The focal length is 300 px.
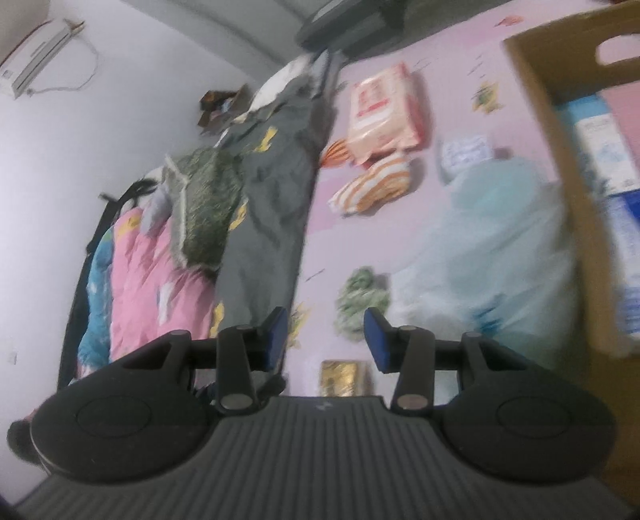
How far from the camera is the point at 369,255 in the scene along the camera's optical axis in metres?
0.385

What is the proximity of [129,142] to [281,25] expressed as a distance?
5.471 feet

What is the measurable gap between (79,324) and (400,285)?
1970mm

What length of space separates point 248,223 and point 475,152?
366mm

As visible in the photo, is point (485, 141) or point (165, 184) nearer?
point (485, 141)

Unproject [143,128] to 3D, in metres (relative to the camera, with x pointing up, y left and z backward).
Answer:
(1.069, 1.665, -2.183)

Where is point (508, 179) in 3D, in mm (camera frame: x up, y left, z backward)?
(50, -136, -190)

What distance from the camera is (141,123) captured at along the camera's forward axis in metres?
2.160

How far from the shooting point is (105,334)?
43.60 inches

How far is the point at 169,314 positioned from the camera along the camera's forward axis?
543 millimetres

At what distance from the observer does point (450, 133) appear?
36.2cm

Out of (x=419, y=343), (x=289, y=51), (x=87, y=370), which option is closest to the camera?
(x=419, y=343)

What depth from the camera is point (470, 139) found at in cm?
28.7

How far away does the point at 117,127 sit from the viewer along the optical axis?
201.4 centimetres

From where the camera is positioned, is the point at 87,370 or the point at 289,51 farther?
the point at 289,51

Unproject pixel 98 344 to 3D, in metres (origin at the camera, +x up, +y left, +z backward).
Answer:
(-0.484, 1.130, -1.094)

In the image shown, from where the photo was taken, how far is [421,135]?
0.379 m

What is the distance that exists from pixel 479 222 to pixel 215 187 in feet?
2.124

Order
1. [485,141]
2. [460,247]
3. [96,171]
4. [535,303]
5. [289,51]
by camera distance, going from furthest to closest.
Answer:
[289,51] > [96,171] > [485,141] > [460,247] > [535,303]

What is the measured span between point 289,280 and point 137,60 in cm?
297.7

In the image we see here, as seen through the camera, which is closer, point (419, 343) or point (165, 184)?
point (419, 343)

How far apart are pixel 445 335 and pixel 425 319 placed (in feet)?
0.067

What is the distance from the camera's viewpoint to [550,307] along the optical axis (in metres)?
0.140
